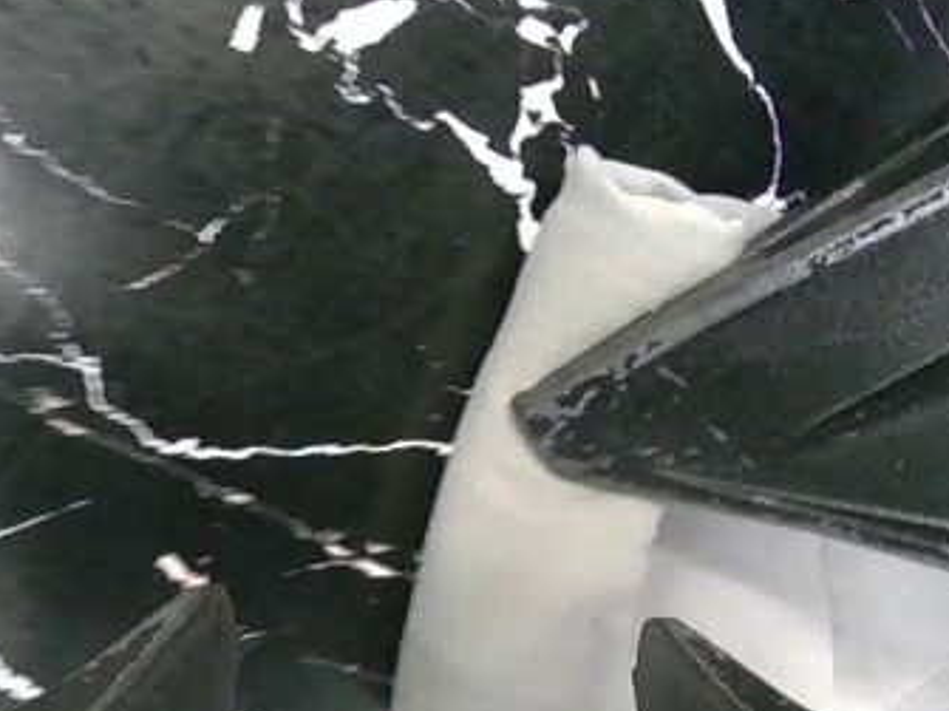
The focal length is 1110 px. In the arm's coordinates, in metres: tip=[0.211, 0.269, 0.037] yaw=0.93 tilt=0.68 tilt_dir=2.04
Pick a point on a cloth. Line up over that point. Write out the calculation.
Cloth: pixel (548, 567)
Spot straight below the gripper: (364, 572)
Error right in the image: about 0.020 m
Error up in the image: about 0.007 m
Image right, in the arm's axes = (cos(yaw), sin(yaw)) = (cos(0.93), sin(0.93)) = (0.598, 0.802)
Image up, in the arm's axes = (-sin(yaw), cos(yaw)) = (-0.802, 0.598)
Move = error right * image right + error up * image up = 0.020 * (0.598, 0.802) + 0.007 * (-0.802, 0.598) = (0.006, 0.020) m
Target = tip + move = (0.211, 0.269) + (0.006, 0.020) = (0.217, 0.289) m
Length of the move = sqrt(0.006^2 + 0.020^2) = 0.021 m
Lined up before moving (within 0.02 m)? 0.021 >= 0.02, so no
